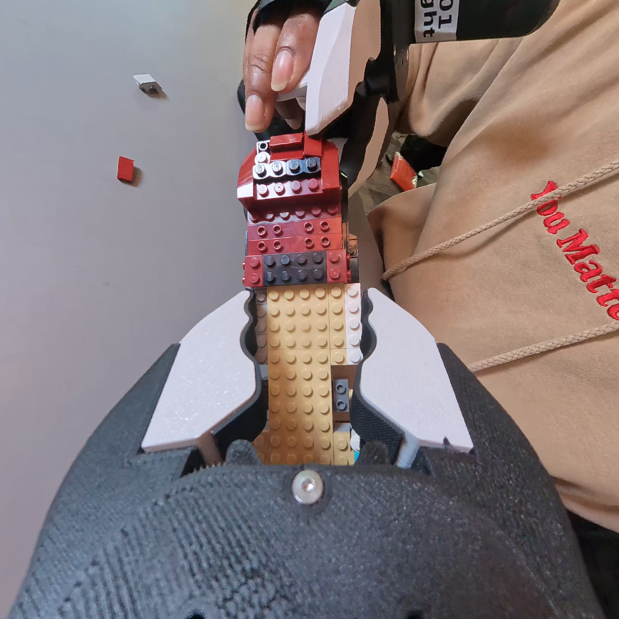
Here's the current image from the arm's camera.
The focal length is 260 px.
<question>For this photo, is the small dark red tile seen at (125, 169) or the grey table seen at (83, 234) closer to the camera?</question>
<answer>grey table</answer>
<question>Camera-to-beige hoodie seen at (502, 167) range, in centimeters? Number only.</question>
<answer>21.7</answer>
<question>From this vantage point, how far off is the tan studded plate seen at (301, 335), in centimeters? Number only.</question>
<answer>12.9</answer>
<question>At what distance from the camera does the surface at (82, 395) appear, in centimeters? Number only.</question>
<answer>12.1</answer>
<question>Camera-to-surface at (259, 335) range, in centimeters? Number only.</question>
<answer>13.3</answer>
